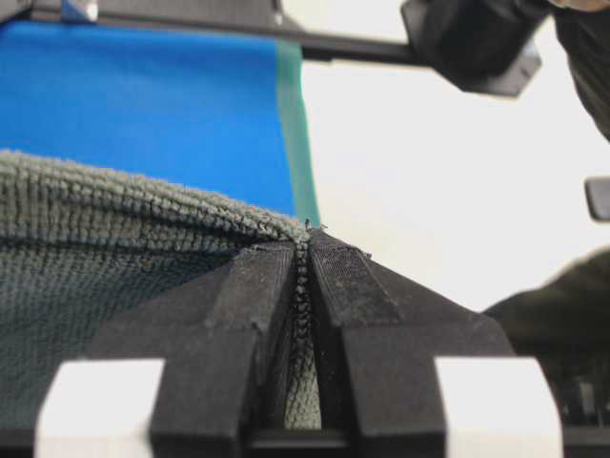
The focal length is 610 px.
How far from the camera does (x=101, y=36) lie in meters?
0.373

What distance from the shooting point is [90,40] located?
0.372m

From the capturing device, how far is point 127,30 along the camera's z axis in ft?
1.235

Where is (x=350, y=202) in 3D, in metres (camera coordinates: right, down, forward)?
(0.046, -0.018, 0.497)

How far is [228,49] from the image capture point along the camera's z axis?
0.390 meters

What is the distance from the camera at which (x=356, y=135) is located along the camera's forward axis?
523mm

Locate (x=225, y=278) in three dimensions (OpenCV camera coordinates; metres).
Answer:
(-0.012, 0.009, 0.107)

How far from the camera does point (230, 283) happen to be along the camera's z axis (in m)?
0.104

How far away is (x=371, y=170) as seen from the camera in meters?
0.516

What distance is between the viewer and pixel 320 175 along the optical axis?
498mm

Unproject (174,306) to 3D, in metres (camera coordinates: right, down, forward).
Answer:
(-0.018, 0.012, 0.092)

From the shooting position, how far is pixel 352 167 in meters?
0.508
